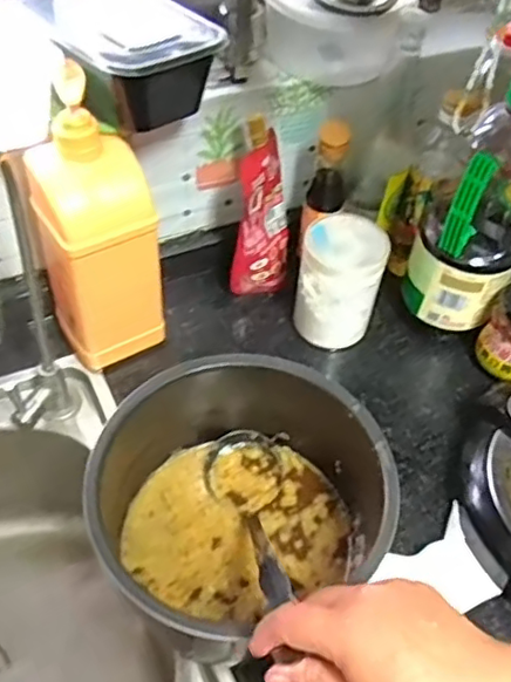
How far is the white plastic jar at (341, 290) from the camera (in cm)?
71.5
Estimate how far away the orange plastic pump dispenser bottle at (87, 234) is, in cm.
60.4
